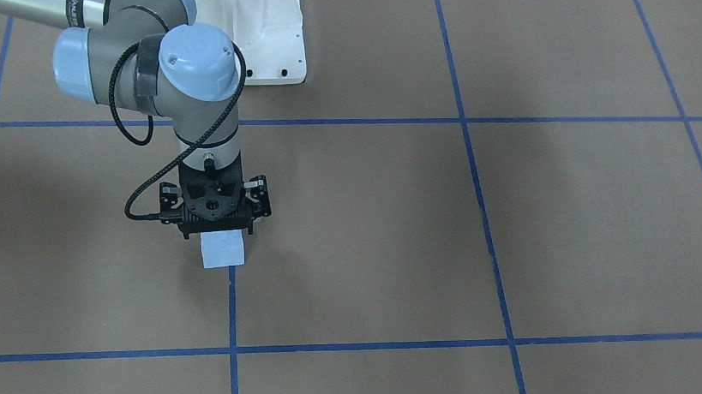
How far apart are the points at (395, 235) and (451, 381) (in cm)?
23.9
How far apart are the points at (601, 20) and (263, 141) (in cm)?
72.0
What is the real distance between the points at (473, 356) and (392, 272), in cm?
16.8
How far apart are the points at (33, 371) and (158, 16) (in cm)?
49.0
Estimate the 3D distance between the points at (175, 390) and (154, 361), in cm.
4.8
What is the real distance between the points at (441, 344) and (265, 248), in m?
0.293
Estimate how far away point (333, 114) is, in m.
1.015
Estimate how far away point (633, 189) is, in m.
0.979
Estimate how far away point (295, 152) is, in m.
0.978
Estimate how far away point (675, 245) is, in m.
0.939
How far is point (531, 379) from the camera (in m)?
0.840
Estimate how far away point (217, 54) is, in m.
0.580
